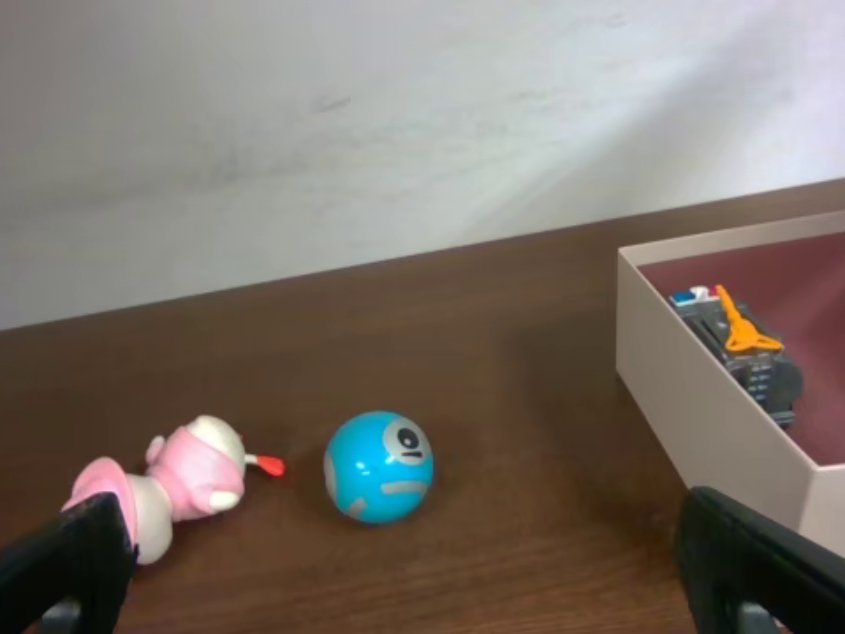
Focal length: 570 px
**Question:** sideways offset the pink toy vs gripper
I need it in mm.
**Answer:** 123 left

**Question:** fingertips to the pink toy, forward component along the gripper's pointing direction only? I need it in mm. Leave out the unit.
**Answer:** 174

**Question:** how far from the blue ball are the gripper tips right now
I need it in mm. Leave out the unit.
**Answer:** 197

